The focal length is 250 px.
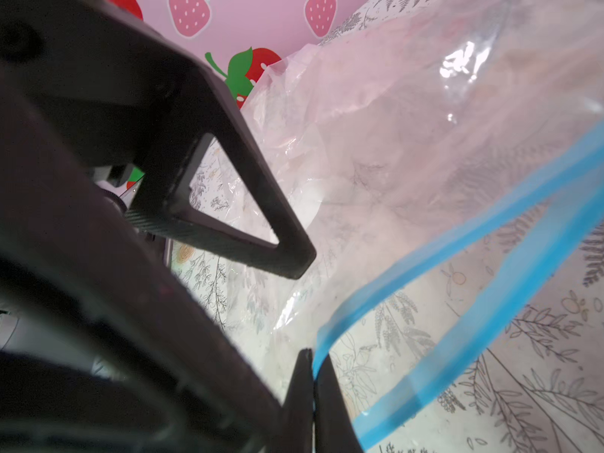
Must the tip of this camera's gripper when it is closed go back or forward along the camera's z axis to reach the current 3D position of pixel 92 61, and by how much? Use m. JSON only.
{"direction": "back", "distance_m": 0.031}

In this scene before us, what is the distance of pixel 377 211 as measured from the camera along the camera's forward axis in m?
0.233

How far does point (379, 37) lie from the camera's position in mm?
368

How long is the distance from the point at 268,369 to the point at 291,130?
29.4 centimetres

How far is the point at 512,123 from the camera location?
20.2cm

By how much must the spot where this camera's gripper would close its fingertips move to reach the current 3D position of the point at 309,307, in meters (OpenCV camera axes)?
(0.003, 0.018, 0.131)

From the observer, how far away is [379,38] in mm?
365

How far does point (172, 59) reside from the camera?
0.084 m

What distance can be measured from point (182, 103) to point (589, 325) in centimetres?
22.1

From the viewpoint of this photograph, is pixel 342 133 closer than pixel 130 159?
No

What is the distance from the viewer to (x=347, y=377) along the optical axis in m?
0.184

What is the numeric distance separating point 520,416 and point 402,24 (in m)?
0.431

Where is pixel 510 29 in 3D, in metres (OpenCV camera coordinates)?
(0.215, -0.191, 0.246)

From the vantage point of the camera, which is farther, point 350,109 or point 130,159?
point 350,109

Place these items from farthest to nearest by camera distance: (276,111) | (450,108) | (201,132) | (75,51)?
1. (276,111)
2. (450,108)
3. (201,132)
4. (75,51)

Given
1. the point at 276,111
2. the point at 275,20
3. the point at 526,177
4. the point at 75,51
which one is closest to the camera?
the point at 75,51

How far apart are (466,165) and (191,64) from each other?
21.3 centimetres

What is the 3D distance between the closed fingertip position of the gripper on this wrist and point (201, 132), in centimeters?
9.0

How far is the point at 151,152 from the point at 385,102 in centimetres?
27.7

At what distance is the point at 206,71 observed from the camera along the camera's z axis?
93 mm

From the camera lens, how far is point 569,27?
8.35 inches

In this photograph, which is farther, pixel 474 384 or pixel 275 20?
pixel 275 20

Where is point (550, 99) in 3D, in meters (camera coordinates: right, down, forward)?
(0.202, -0.097, 0.194)

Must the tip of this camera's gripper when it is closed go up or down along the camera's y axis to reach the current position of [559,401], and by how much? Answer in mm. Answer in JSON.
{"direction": "down", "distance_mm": 35}

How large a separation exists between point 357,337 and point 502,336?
0.091 meters

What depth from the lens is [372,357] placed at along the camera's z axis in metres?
0.181

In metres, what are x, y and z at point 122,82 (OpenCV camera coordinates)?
(-0.051, -0.038, 0.074)
